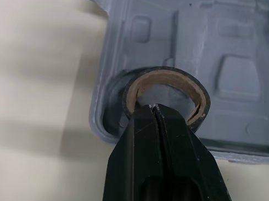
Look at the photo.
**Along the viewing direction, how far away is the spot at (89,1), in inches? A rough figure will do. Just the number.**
6

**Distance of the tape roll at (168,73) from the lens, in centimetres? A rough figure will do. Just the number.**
12

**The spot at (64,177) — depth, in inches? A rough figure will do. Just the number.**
4

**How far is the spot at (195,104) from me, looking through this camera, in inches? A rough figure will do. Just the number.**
4

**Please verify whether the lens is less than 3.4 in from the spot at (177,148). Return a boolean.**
True

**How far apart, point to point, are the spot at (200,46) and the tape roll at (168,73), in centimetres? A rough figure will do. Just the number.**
3

